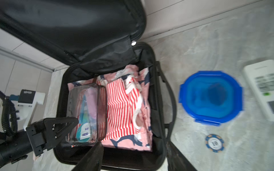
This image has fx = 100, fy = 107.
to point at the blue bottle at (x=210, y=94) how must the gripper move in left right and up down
Right by 143 millimetres / up by 5 millimetres.
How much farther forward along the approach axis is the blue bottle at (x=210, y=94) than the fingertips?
Around 88 millimetres.
